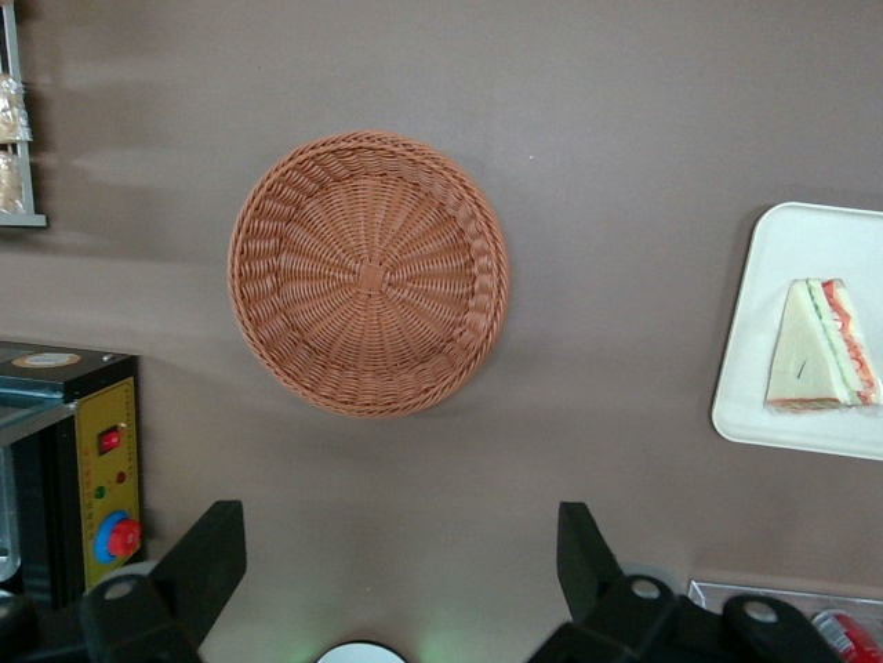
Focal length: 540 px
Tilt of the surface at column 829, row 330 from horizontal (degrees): 48 deg
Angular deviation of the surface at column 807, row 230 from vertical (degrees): 89 deg
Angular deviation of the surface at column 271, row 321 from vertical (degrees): 35 deg
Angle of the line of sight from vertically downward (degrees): 12 deg
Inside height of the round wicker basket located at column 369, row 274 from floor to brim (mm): 44 mm
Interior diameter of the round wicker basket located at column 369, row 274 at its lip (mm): 274 mm
